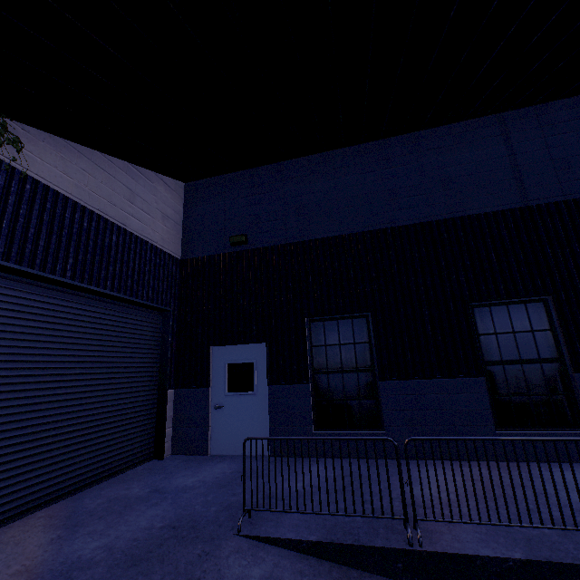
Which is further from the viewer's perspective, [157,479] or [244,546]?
[157,479]

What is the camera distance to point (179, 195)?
8594 mm

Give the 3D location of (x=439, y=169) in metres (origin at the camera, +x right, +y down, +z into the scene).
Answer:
(3.60, -2.92, 7.00)

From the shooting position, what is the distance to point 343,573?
2994mm

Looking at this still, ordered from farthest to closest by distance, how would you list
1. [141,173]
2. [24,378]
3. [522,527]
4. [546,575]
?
[141,173], [24,378], [522,527], [546,575]

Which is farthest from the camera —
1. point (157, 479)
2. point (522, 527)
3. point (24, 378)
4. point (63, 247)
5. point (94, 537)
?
point (157, 479)

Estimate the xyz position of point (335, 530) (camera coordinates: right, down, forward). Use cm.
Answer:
(54, 282, 340)

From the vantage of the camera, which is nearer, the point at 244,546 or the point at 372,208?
the point at 244,546

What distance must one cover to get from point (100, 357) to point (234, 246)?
4.02m

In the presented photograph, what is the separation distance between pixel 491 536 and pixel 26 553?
5160mm

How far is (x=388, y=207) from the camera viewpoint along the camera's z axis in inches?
279

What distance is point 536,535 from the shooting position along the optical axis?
312cm

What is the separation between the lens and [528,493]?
407cm

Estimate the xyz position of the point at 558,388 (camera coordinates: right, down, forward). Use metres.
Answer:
(5.12, 1.87, 5.52)

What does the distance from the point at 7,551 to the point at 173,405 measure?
3.94 meters

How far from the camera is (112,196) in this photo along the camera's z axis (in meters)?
6.14

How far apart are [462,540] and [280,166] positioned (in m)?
8.26

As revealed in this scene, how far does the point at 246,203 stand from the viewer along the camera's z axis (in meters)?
8.16

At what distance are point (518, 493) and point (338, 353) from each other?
363 centimetres

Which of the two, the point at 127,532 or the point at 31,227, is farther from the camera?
the point at 31,227

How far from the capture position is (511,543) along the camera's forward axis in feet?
9.86

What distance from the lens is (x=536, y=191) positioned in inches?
249

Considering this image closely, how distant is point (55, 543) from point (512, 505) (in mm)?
5691
